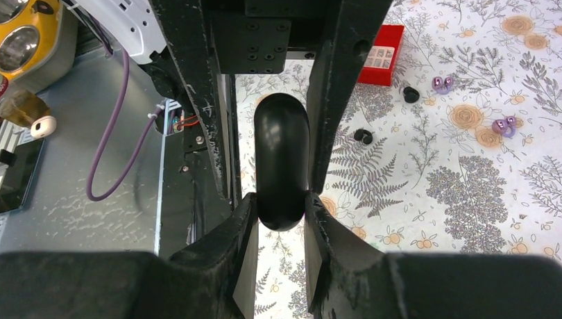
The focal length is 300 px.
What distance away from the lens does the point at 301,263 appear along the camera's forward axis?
0.39 metres

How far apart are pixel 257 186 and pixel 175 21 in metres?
0.07

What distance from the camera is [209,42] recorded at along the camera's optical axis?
126 millimetres

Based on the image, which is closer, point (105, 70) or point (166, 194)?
point (166, 194)

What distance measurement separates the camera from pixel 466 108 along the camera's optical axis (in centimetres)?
41.5

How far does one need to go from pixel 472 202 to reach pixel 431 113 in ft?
0.45

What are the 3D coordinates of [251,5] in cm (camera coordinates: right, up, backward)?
(-1.3, 7.0, -13.6)

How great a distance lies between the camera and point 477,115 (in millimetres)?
406

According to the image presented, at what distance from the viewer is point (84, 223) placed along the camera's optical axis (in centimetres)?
51.3

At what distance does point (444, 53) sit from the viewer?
18.30 inches

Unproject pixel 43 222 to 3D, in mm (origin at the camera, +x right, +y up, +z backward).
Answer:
(-433, -114, -542)

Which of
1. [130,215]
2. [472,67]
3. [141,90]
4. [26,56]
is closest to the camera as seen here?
[472,67]

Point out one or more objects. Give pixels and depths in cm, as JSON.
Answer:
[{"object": "charging case", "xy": [282, 159], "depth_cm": 12.6}, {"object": "red tray", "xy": [381, 53], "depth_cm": 49.4}]

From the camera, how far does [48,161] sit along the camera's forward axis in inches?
24.16

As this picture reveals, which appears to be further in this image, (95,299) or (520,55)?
(520,55)

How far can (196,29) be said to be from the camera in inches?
4.66

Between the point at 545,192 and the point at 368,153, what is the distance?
0.21m

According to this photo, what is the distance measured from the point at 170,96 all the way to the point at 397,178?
0.36 meters
